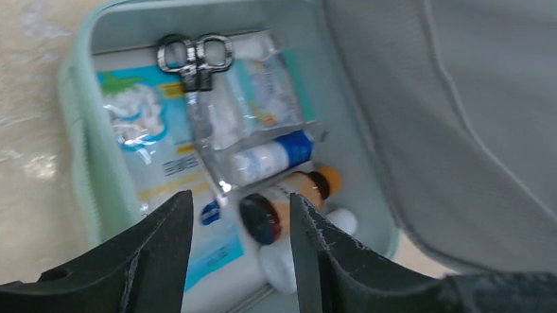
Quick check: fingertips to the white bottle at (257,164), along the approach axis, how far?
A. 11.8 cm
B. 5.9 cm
A.
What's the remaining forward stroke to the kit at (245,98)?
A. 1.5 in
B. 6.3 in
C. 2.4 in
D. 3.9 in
B.
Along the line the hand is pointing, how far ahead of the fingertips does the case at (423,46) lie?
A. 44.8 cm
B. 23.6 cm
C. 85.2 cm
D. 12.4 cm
D.
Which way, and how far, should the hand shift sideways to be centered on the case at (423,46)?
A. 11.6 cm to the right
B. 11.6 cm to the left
A.
